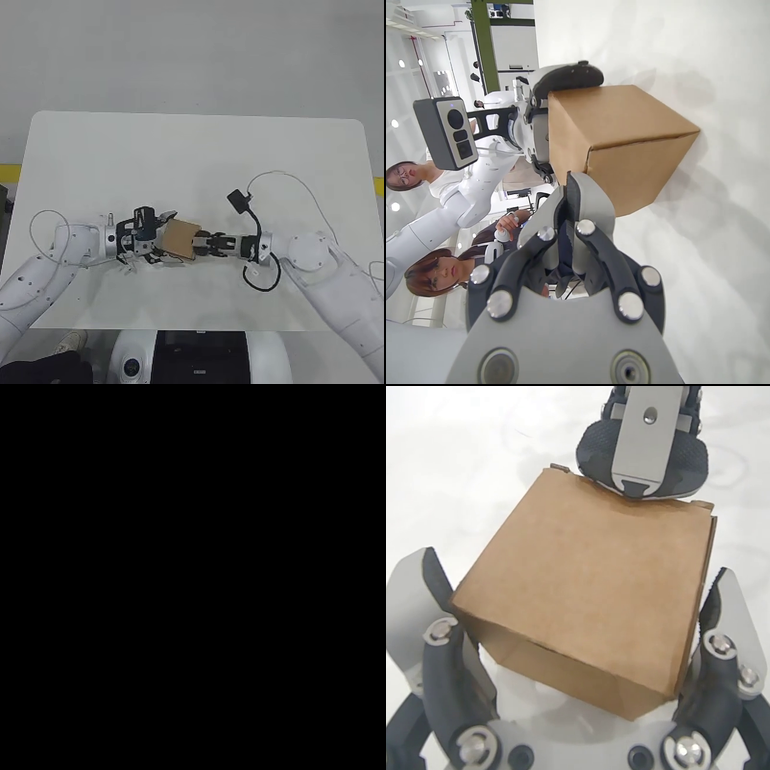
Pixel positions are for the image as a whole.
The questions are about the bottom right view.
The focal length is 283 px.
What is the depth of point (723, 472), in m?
0.267
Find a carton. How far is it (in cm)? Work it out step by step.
Pixel: (602, 553)
Endpoints: (474, 563), (696, 618)
Size in pixels = sqrt((696 - 474)^2 + (618 - 563)^2) = 229 px
Physical size: about 8.7 cm
Distance = focal length * physical size / size in pixels = 283 * 8.7 / 229 = 10.8 cm
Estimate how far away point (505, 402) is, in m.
0.324
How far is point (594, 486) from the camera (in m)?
0.134
